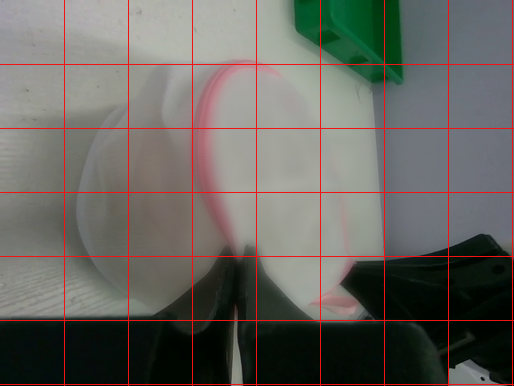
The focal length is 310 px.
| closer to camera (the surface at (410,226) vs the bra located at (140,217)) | The bra located at (140,217). |
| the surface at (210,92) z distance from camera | 14cm. |
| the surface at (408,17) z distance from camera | 69cm. |
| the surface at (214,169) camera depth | 13cm. |
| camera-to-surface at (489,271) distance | 22cm. |
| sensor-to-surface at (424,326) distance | 24cm. |
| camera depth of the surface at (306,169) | 18cm. |
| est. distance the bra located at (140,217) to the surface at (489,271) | 23cm. |
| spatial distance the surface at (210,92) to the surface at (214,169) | 4cm. |
